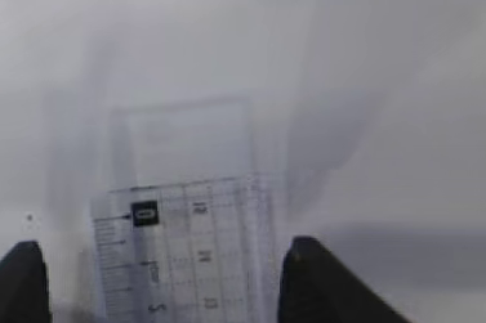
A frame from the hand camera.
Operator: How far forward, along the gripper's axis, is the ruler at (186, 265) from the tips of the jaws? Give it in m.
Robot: Approximately 0.013 meters
